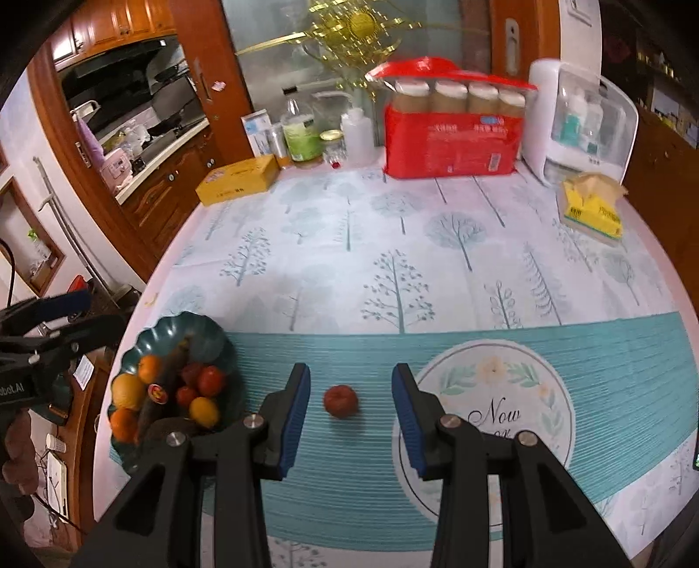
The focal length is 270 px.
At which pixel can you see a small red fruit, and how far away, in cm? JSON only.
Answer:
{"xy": [341, 401], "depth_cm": 22.8}

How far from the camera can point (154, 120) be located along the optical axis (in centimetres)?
134.3

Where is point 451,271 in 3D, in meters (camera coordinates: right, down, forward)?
(0.130, -0.038, 0.327)

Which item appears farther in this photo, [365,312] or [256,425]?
[365,312]

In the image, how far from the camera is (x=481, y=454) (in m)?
0.060

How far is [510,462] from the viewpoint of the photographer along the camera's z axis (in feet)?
0.199

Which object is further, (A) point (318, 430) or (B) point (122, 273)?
(B) point (122, 273)

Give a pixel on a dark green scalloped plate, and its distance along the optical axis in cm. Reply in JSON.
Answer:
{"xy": [210, 332], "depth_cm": 29.5}

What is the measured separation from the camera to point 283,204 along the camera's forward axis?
0.471 metres

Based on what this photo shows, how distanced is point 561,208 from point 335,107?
0.516 m

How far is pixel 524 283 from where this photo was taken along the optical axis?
0.983 feet

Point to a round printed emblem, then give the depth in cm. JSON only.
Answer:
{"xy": [494, 393], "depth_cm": 23.1}

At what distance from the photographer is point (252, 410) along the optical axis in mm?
255

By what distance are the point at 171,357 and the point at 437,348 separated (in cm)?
29.8

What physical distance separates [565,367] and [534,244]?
201 millimetres

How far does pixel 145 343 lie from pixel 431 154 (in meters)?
0.558

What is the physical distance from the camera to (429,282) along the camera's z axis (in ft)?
1.053

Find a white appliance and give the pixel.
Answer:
[581,127]

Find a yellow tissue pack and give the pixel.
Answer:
(592, 210)

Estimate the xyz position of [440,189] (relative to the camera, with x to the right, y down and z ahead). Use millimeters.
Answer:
(162, -203, 438)

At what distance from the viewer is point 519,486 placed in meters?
0.049

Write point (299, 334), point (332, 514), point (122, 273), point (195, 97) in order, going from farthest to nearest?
point (195, 97), point (122, 273), point (299, 334), point (332, 514)

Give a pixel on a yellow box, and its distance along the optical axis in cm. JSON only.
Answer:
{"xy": [238, 179], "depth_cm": 49.2}
